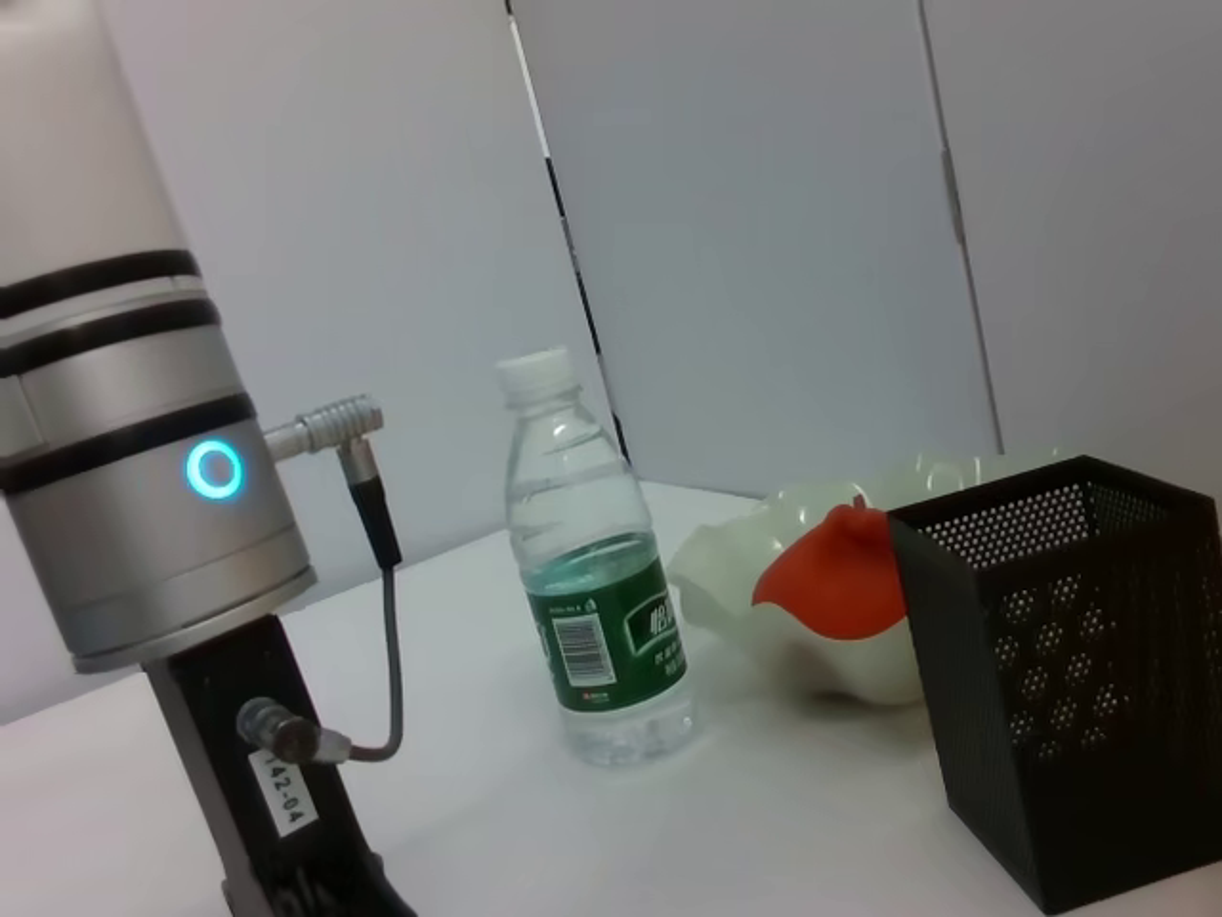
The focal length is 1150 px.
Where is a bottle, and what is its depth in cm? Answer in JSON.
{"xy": [602, 572], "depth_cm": 47.3}
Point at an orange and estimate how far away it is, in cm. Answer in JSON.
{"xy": [831, 572], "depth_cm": 48.8}
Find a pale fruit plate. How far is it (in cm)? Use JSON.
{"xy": [716, 572], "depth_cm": 57.5}
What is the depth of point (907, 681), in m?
0.456
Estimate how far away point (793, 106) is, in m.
0.675
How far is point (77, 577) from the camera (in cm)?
29.4
